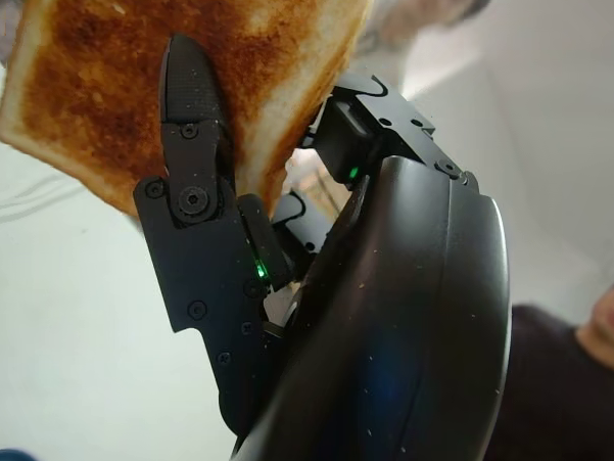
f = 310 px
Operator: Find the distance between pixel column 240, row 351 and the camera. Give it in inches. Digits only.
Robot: 2.7
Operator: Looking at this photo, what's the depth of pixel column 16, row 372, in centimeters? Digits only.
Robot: 25.4
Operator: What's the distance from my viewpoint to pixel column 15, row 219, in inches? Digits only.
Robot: 12.8
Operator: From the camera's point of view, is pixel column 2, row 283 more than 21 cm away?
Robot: yes
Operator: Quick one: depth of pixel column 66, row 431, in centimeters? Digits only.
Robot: 26.7
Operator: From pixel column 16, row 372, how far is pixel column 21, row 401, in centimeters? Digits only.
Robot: 2.6
